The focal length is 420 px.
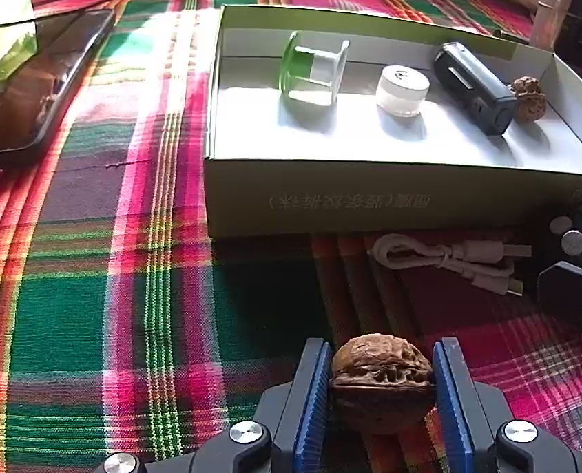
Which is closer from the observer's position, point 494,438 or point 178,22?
point 494,438

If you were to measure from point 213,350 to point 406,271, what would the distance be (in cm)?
7.5

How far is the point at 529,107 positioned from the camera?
219 millimetres

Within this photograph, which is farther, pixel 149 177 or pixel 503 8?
pixel 503 8

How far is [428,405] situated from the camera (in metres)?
0.102

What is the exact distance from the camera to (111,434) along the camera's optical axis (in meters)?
0.106

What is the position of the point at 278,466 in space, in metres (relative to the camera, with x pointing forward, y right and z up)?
(0.072, -0.004, -0.043)

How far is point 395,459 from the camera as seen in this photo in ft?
0.353

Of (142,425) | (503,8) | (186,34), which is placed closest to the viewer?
(142,425)

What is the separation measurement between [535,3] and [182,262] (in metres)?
0.548

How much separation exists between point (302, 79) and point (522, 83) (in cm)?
13.5

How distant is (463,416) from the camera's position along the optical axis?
0.076 m

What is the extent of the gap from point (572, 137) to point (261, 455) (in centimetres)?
27.4

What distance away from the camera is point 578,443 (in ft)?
0.355

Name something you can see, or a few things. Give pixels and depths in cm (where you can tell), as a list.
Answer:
- phone (24, 92)
- brown walnut (382, 381): 10.1 cm

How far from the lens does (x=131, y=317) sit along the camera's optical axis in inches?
5.17

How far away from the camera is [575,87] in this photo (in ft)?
0.761

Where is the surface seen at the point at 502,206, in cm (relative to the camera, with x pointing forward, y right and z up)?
(15.5, 8.4, 1.3)
